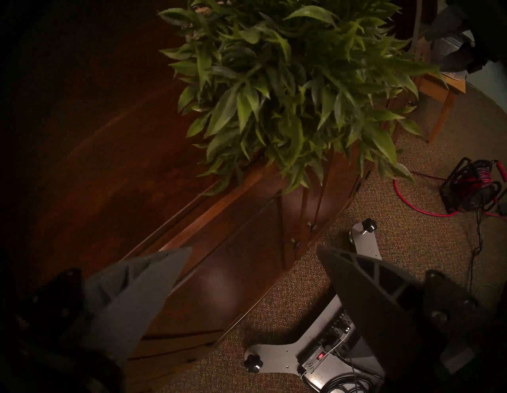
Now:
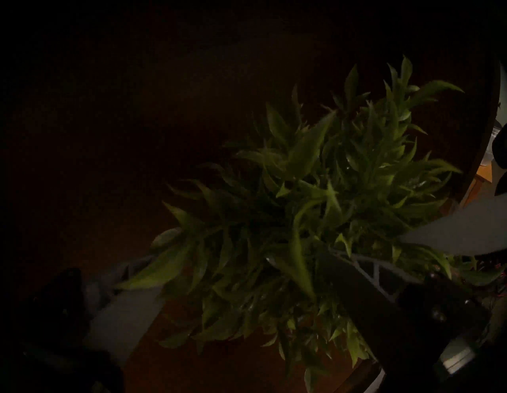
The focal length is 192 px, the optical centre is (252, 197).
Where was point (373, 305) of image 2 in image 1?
on the gripper
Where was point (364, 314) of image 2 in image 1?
on the gripper
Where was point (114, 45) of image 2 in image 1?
out of view
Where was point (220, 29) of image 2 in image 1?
out of view
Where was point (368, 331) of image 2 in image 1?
on the gripper
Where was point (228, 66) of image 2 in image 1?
out of view
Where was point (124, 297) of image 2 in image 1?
on the gripper
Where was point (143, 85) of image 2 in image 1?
out of view
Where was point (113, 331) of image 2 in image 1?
on the gripper
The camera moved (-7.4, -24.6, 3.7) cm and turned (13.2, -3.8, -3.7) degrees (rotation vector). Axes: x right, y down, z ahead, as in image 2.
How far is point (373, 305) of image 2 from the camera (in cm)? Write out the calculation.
In image 1: it moves with the camera, so can't triangulate
Depth ≈ 6.5 cm
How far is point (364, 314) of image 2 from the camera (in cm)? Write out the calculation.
In image 1: it moves with the camera, so can't triangulate
Depth ≈ 6.8 cm
